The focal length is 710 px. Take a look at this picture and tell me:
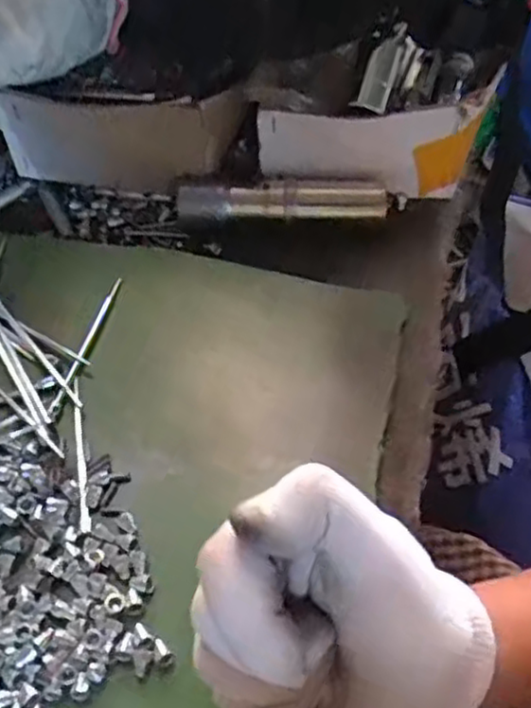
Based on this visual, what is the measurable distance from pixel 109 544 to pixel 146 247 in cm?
18.7

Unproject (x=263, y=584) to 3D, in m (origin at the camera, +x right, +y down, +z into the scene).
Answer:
(-0.001, 0.070, 0.211)

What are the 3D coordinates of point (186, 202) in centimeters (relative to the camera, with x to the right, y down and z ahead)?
(-4.6, -8.8, 41.7)

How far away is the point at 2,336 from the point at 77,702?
7.54 inches

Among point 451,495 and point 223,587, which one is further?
point 451,495

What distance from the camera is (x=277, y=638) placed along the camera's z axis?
0.21 metres

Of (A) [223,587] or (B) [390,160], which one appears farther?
(B) [390,160]

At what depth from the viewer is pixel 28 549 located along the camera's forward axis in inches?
12.19

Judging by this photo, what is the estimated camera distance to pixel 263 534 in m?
0.21

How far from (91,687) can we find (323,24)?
408 mm

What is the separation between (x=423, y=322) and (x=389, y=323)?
20 mm

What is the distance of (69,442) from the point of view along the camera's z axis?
34.2 centimetres

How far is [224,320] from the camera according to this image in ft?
1.25

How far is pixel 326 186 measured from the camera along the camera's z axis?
0.41m

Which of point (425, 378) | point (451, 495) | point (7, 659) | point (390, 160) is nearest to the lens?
point (7, 659)

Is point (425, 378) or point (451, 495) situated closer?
point (425, 378)

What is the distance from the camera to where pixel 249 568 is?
0.21m

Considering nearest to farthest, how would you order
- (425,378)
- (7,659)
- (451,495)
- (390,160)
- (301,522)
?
(301,522), (7,659), (425,378), (390,160), (451,495)

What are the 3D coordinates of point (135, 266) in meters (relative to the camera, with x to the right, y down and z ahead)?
(-0.073, -0.049, 0.404)

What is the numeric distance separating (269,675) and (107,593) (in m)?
0.11

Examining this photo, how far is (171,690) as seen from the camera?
11.01 inches

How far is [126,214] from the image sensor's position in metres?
0.44

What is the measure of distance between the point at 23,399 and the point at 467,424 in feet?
1.23
